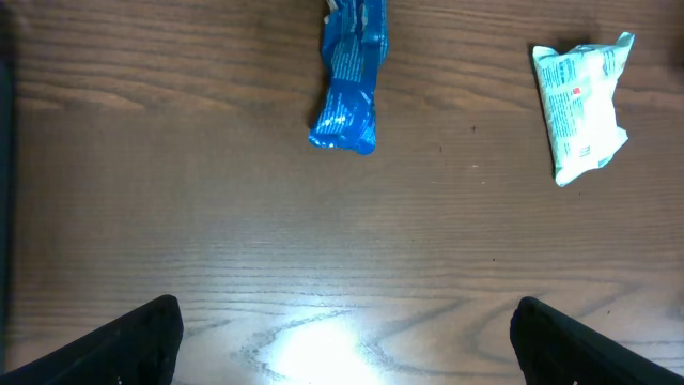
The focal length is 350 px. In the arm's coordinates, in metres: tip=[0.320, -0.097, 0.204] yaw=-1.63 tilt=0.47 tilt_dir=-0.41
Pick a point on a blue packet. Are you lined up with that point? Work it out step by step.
Blue packet: pixel (355, 31)
Going straight down, the gripper lands at: (302, 227)
Offset right in the picture ≈ 0.040 m
Offset up in the picture ≈ 0.162 m
Picture right, in the arm's axes = (cos(yaw), sin(yaw)) = (cos(-1.63), sin(-1.63)) = (-0.059, -0.998)
Picture up, in the arm's axes = (-sin(yaw), cos(yaw)) = (0.998, -0.059)
Move = offset right · picture right + offset up · picture up = 0.040 · (-0.059, -0.998) + 0.162 · (0.998, -0.059) = (0.159, -0.049) m
Goal = tip + move = (0.320, -0.097) + (0.159, -0.049) = (0.479, -0.146) m
Distance to move = √(0.159² + (-0.049)²) = 0.166 m
Lined up (within 0.02 m)? 0.166 ≥ 0.02, so no
